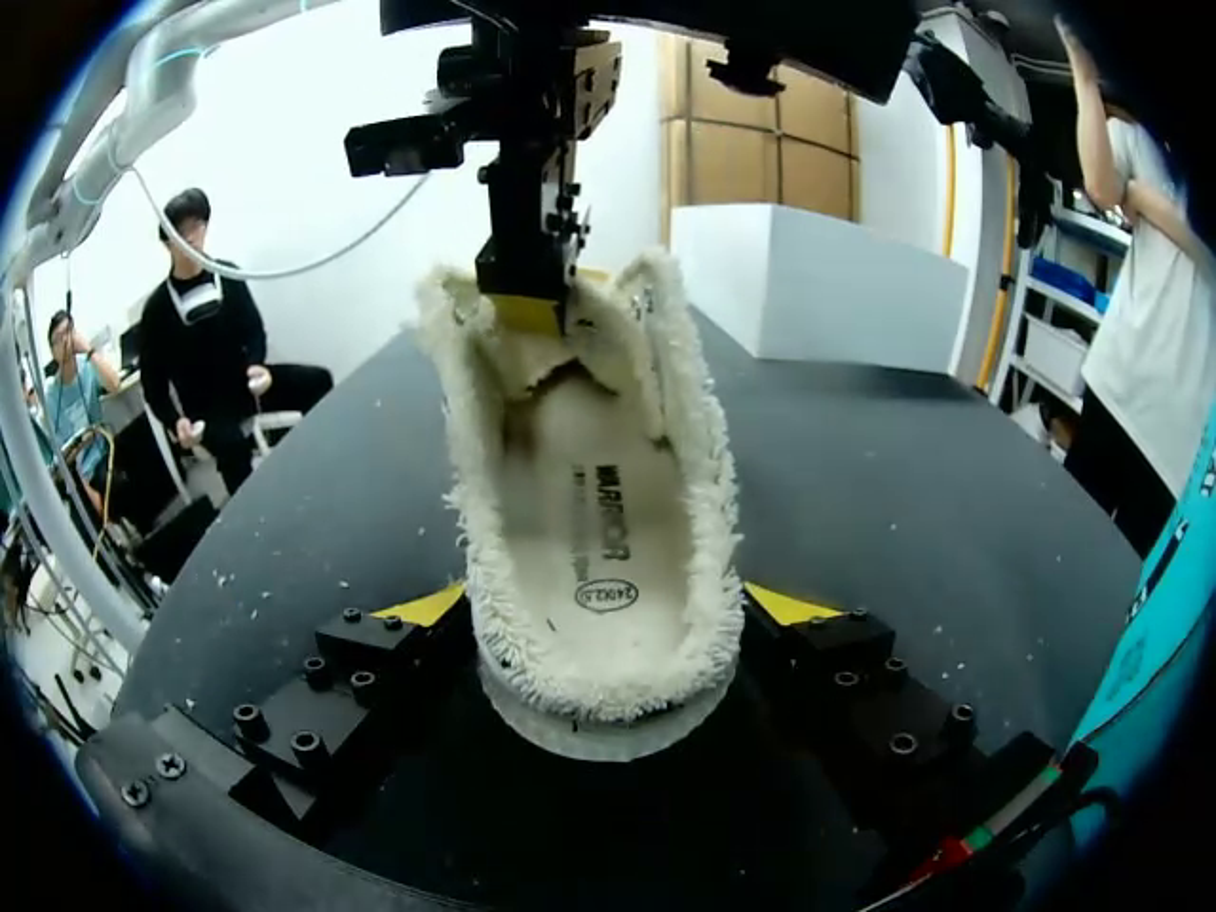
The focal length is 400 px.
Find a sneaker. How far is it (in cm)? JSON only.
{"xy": [618, 603], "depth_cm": 10.5}
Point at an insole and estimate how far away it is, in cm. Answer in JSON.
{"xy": [593, 512], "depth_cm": 13.8}
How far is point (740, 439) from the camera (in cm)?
22.1
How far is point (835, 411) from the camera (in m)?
0.258
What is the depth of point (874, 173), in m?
1.024
